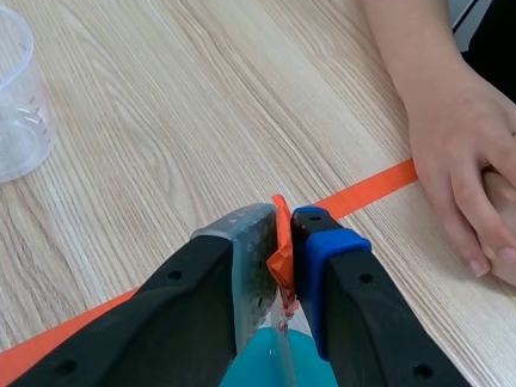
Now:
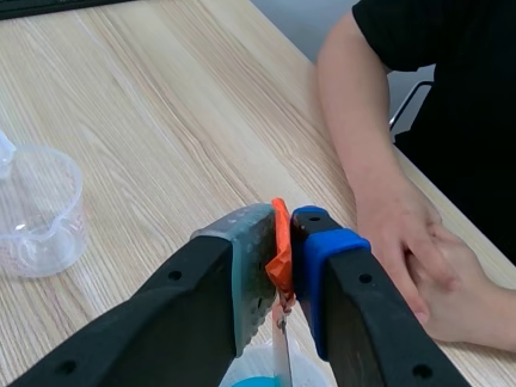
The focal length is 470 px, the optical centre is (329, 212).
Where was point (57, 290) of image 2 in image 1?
[11, 203]
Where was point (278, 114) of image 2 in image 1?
[310, 6]
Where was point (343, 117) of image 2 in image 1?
[393, 5]
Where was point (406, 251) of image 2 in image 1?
[484, 168]
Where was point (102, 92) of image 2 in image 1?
out of view
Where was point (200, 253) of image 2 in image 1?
on the gripper
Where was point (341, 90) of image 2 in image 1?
out of view
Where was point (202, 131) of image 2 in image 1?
[212, 21]
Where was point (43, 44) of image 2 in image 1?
out of view
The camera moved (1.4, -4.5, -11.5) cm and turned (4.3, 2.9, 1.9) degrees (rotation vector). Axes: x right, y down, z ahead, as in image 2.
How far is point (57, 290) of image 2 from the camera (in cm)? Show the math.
Match in image 1: (11, 203)
Lens distortion: too large to triangulate
Estimated depth ≈ 40.9 cm
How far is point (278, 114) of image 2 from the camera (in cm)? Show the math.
Match in image 1: (310, 6)
Lens distortion: small
Without the rotation = (310, 6) rotated by (-4.3, -2.9, -1.9) degrees = (281, 47)
Shift in y = 47 − 114 = -67 px
Pixels from centre = 47 − 212 = -165 px
Depth = (focal length × move down − pixels from centre × move ahead) ÷ shift = (470 × (-4.5) − (-165) × (-11.5)) ÷ (-67) = (-2115 − 1897.5) ÷ (-67) = -4012.5 ÷ (-67) = 59.9 cm
